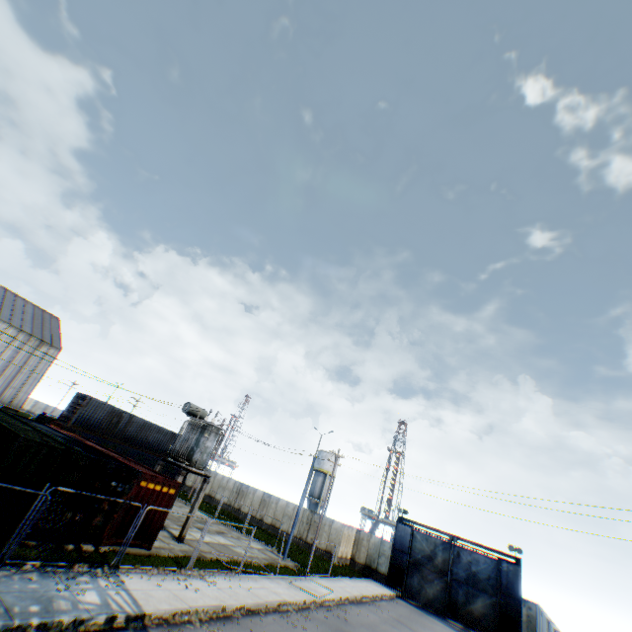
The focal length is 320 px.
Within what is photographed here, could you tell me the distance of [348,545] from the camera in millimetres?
33250

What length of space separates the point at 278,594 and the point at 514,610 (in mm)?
23507

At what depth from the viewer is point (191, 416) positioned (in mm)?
22438

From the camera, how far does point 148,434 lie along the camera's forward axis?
34719 mm

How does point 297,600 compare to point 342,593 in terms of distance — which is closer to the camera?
point 297,600

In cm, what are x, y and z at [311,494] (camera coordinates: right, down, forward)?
(-76, 3035, 5381)

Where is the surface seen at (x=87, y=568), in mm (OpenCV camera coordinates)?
(-7805, 8614, 10789)

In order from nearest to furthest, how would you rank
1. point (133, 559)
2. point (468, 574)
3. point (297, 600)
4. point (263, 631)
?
point (263, 631) → point (133, 559) → point (297, 600) → point (468, 574)

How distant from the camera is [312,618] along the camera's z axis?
1512cm

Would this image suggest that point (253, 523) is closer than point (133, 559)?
No

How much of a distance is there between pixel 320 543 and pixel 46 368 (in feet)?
149

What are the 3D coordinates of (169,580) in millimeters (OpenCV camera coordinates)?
(-5873, 10580, 12656)

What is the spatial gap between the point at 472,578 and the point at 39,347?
60.7 metres

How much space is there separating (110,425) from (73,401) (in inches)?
160

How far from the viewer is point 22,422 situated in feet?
57.2

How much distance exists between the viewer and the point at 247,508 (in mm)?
38500

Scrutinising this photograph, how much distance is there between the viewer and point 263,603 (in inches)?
554

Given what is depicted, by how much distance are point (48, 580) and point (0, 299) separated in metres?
55.6

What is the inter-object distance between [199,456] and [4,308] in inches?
1874

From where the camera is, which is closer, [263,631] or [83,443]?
[263,631]

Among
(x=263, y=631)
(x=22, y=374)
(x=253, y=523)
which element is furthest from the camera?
(x=22, y=374)

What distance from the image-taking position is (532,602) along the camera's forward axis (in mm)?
26031

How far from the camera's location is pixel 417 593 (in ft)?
97.2
